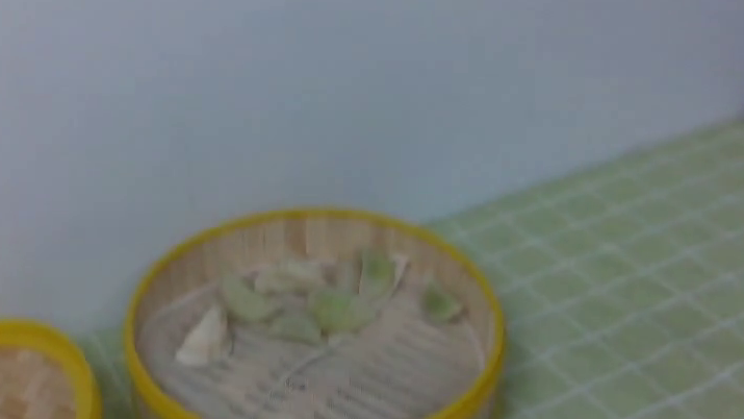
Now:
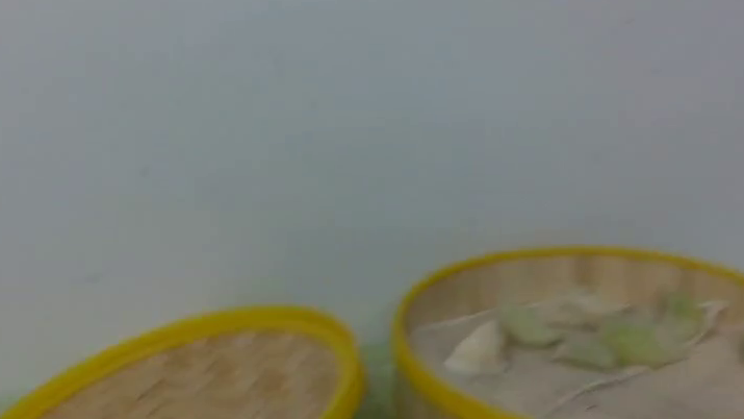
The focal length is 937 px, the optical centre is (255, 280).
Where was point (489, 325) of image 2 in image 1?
[214, 312]
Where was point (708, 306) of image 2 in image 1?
[397, 259]
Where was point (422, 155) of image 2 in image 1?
[129, 154]
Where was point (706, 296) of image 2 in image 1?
[395, 250]
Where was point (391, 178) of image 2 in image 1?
[101, 180]
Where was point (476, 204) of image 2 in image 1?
[186, 190]
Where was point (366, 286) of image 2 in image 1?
[93, 279]
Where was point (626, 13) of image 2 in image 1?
out of view
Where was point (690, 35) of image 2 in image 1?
[361, 13]
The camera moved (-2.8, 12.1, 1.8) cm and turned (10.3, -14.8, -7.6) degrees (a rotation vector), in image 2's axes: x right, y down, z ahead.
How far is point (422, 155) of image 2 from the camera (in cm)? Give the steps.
Same point in image 1: (129, 154)
Lens distortion: small
Without the rotation = (129, 154) rotated by (-10.3, 14.8, 7.6) degrees = (379, 324)
Disparity in y = 324 − 155 = 169 px
Pixels from centre = 324 − 280 = 44 px
Depth = (focal length × move down − pixels from centre × move ahead) / disparity = (937 × 12.1 − 44 × 1.8) / 169 = (11337.7 − 79.2) / 169 = 11258.5 / 169 = 66.6 cm
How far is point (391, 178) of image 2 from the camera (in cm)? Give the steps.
Same point in image 1: (101, 180)
Lens distortion: small
Without the rotation = (101, 180) rotated by (-10.3, 14.8, 7.6) degrees = (348, 346)
Disparity in y = 346 − 178 = 168 px
Pixels from centre = 346 − 280 = 66 px
Depth = (focal length × move down − pixels from centre × move ahead) / disparity = (937 × 12.1 − 66 × 1.8) / 168 = (11337.7 − 118.8) / 168 = 11218.9 / 168 = 66.8 cm
